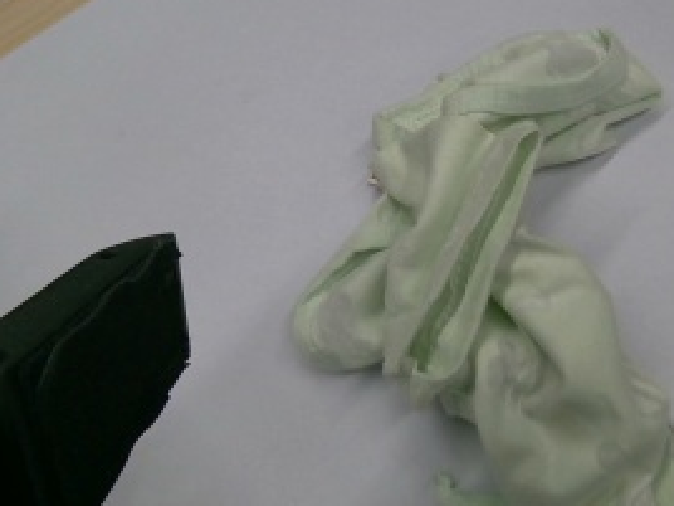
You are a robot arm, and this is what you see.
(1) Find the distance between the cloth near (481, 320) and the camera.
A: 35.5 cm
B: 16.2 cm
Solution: B
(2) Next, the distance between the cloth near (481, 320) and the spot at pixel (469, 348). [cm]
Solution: 1.2 cm.
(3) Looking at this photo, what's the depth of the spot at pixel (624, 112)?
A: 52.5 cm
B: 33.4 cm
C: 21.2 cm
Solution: C
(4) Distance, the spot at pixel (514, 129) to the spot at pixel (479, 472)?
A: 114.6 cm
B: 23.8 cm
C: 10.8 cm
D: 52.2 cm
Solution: C
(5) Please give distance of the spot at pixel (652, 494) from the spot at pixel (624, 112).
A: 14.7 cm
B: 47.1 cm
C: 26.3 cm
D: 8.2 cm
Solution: A
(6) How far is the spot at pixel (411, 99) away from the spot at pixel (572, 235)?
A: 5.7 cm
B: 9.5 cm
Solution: B
